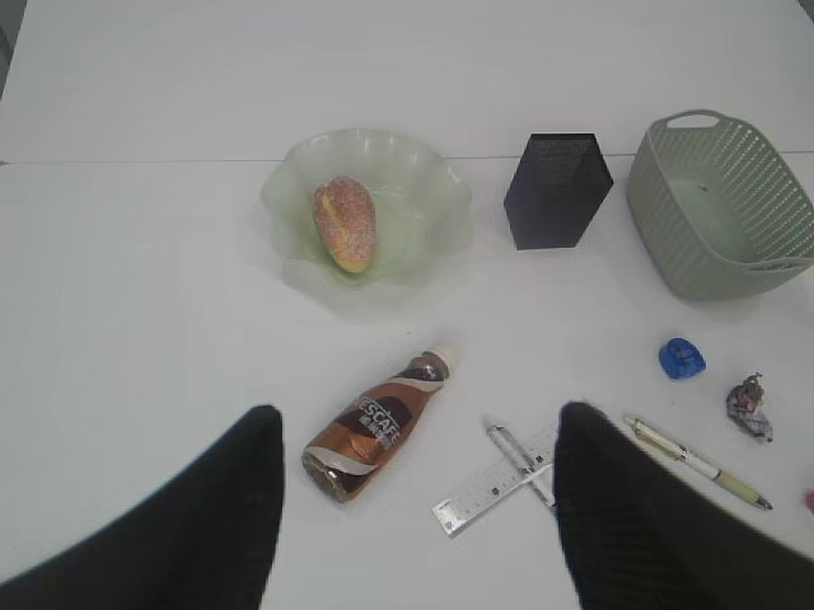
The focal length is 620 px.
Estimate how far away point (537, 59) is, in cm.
89.0
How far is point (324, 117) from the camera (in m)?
0.78
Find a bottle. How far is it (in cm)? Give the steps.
Pixel: (360, 441)
Endpoints: (318, 484), (450, 352)
Size in pixels = sqrt((450 - 318)**2 + (484 - 352)**2) = 187 px
Real size ~ 16.4 cm
Distance = focal length * real size / size in pixels = 620 * 16.4 / 187 = 54.4 cm
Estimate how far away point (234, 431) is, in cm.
10.6
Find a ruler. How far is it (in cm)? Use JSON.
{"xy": [501, 479], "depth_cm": 55.7}
